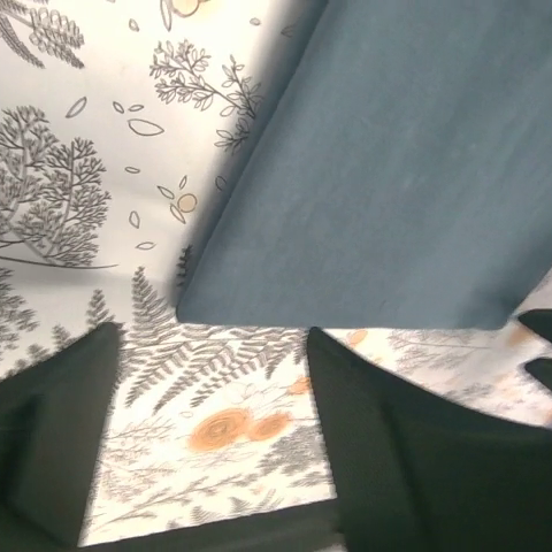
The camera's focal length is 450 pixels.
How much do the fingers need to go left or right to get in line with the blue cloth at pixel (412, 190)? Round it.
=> 0.08 metres right
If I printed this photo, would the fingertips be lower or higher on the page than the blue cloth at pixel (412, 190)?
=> lower
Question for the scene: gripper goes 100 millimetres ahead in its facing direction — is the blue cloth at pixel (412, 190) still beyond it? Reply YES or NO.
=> NO
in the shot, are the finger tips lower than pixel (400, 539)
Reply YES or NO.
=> NO
